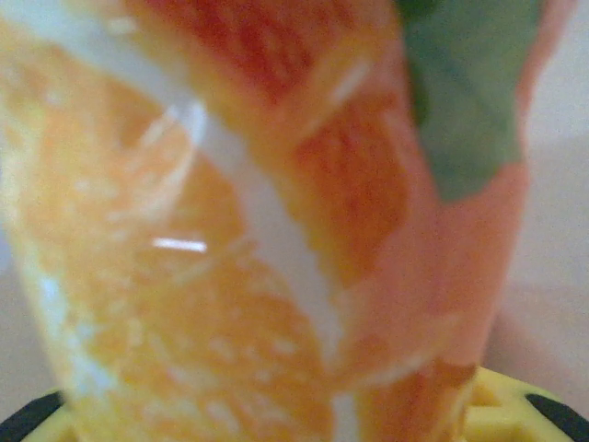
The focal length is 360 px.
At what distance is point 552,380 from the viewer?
0.532ft
